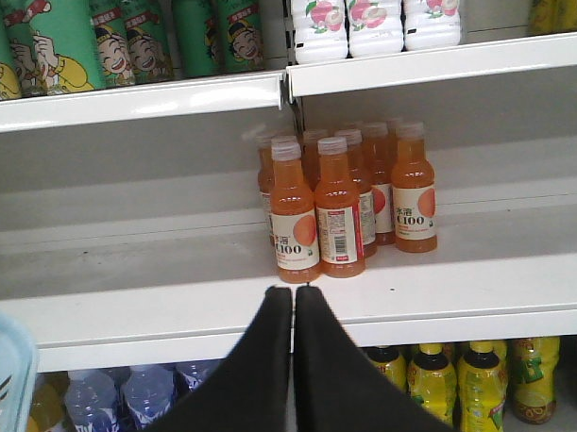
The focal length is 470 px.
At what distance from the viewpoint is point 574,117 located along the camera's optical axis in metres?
0.789

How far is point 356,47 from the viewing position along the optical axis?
0.534 metres

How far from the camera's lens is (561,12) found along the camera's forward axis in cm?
64.5

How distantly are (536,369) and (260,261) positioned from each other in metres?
0.451

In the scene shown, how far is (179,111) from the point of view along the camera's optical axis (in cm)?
47.6

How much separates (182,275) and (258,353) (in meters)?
0.673

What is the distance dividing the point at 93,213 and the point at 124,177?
0.096 meters

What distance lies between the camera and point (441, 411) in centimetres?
66.2

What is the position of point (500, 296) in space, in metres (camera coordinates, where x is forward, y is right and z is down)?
(0.567, 0.255, 0.098)

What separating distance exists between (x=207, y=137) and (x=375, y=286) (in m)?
0.413

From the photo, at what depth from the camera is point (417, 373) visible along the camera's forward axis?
2.166 ft

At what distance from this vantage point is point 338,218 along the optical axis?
63.1 centimetres

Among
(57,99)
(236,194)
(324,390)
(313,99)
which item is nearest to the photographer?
(324,390)

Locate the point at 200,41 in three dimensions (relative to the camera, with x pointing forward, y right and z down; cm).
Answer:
(73.4, -13.9, -27.7)

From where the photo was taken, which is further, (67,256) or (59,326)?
(67,256)

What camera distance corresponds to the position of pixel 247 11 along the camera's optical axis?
0.712 metres

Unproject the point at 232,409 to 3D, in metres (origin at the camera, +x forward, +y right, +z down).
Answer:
(0.066, -0.008, 0.027)

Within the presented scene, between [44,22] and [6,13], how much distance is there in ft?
0.250

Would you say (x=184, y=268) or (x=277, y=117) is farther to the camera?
(x=277, y=117)

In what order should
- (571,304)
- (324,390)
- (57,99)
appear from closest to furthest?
(324,390)
(57,99)
(571,304)

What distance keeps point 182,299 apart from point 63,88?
0.313 metres

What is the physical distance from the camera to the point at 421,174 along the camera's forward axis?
26.76 inches

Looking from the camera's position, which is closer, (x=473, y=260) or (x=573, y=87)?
(x=473, y=260)
